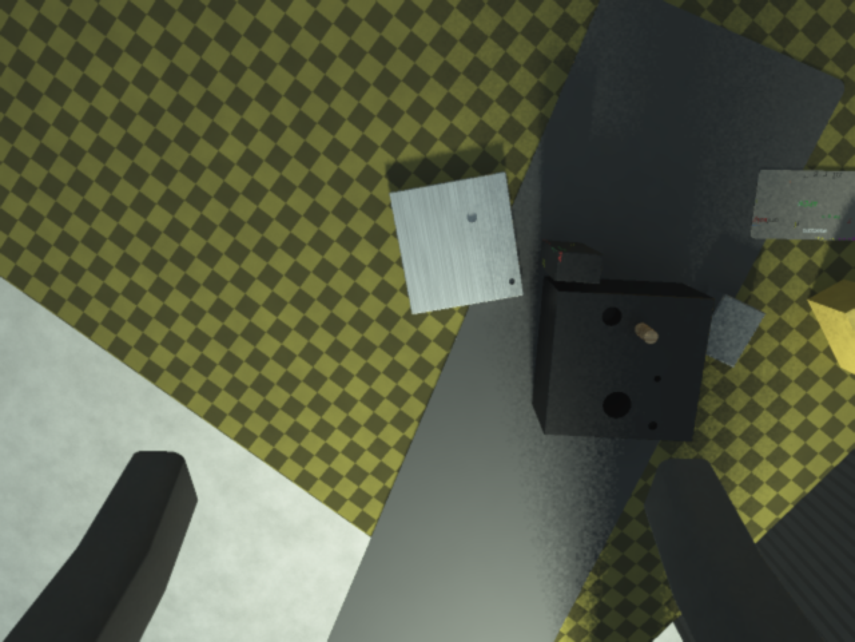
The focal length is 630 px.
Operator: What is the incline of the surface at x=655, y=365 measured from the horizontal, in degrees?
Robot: 0
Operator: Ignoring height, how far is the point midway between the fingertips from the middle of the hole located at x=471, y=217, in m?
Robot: 0.036
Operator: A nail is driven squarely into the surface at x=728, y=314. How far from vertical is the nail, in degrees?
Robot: 0
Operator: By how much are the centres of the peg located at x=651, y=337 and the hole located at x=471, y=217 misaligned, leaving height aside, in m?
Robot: 0.145
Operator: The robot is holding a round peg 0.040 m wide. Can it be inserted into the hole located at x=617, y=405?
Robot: Nope
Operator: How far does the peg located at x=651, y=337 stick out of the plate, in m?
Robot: 0.022
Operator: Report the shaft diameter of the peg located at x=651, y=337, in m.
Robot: 0.010
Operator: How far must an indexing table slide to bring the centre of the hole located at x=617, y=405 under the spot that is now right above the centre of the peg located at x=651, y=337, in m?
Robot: 0.061
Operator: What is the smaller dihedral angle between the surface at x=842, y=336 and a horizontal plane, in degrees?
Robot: 90
